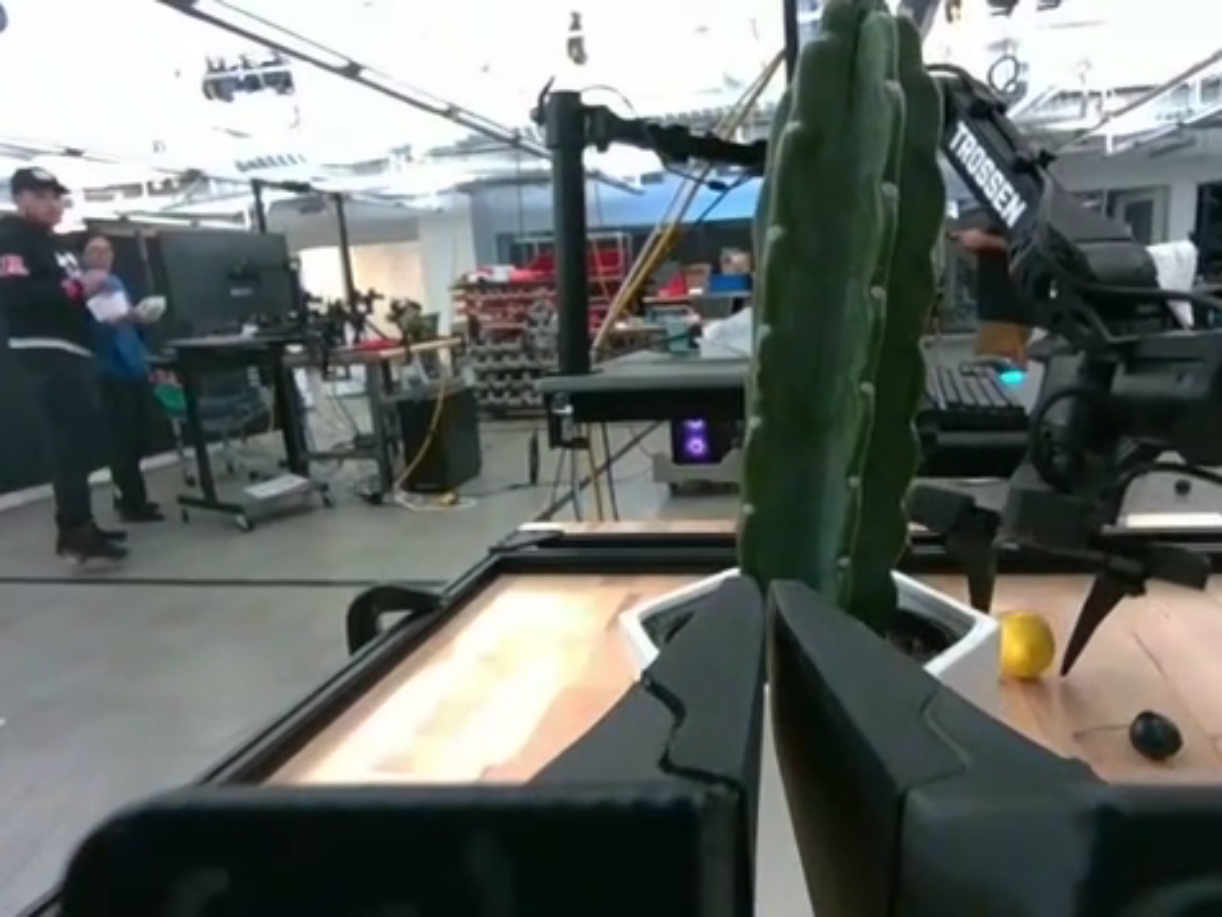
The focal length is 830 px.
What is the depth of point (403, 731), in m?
0.559
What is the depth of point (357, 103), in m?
5.243
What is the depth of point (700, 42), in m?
4.889
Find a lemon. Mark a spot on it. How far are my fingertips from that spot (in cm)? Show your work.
Where the fingertips would meet: at (766, 614), depth ≈ 11.0 cm
Lemon: at (1028, 649), depth ≈ 58.7 cm
Forward = object depth - fingertip depth = 58.7 - 11.0 = 47.7 cm
Right of the fingertips ≈ 23.1 cm
Down from the fingertips ≈ 10.9 cm
Distance = √(forward² + right² + down²) = √(47.7² + 23.1² + 10.9²) = 54.1 cm
